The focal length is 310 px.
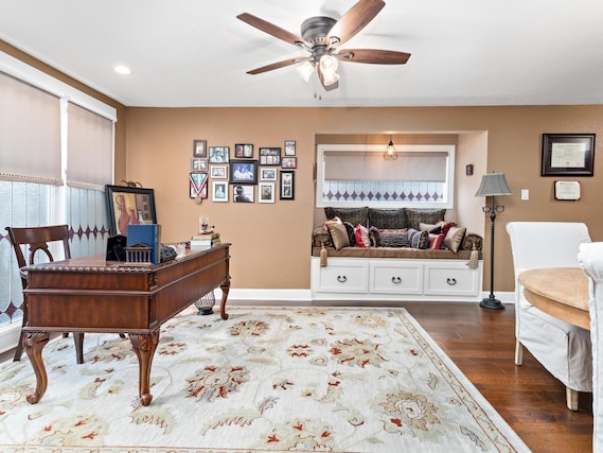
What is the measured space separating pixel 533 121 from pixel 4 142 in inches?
209

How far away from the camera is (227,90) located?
11.3 ft

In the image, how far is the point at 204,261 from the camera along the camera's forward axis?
2.37 meters

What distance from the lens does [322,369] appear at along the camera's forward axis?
2.08 metres

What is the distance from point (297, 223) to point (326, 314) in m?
1.24

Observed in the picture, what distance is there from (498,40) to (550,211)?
7.95 feet

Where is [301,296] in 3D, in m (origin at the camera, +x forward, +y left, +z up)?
(3.95, 0.00, -0.88)

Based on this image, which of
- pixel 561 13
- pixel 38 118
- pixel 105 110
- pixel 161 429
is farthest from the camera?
pixel 105 110

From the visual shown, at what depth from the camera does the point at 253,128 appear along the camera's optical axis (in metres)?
3.98

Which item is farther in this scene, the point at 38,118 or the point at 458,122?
the point at 458,122

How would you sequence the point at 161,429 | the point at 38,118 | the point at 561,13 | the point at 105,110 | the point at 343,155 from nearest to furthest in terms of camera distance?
the point at 161,429
the point at 561,13
the point at 38,118
the point at 105,110
the point at 343,155

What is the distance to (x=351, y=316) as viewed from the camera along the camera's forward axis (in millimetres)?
3214

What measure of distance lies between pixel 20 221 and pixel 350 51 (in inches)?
117

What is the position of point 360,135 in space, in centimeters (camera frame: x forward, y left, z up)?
(473, -91, 139)

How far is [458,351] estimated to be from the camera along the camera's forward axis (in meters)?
2.41

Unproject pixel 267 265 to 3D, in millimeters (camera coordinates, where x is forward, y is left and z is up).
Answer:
(4001, 428, -501)

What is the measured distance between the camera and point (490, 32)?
2.23m

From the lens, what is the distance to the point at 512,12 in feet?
6.56

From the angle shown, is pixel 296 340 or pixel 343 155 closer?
pixel 296 340

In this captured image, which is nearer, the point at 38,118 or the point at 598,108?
the point at 38,118

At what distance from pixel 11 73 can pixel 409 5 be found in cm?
305

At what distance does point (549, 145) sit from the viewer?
370cm

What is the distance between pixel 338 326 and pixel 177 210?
2524 mm
